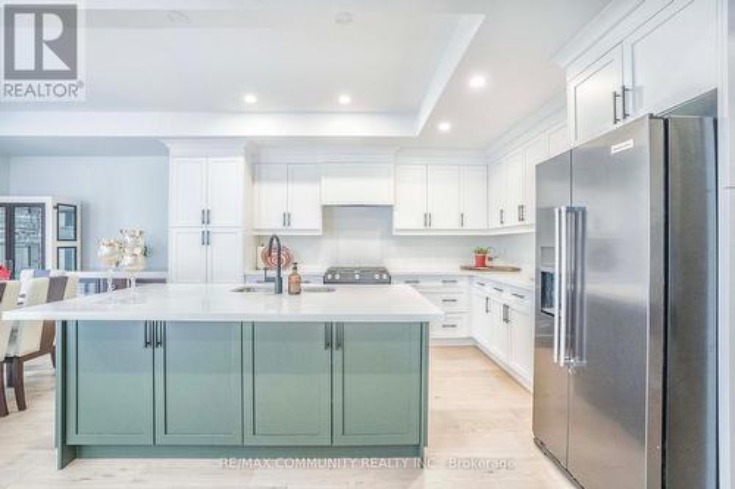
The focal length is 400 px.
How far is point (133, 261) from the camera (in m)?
2.361
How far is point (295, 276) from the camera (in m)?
2.648
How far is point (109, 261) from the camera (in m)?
2.320
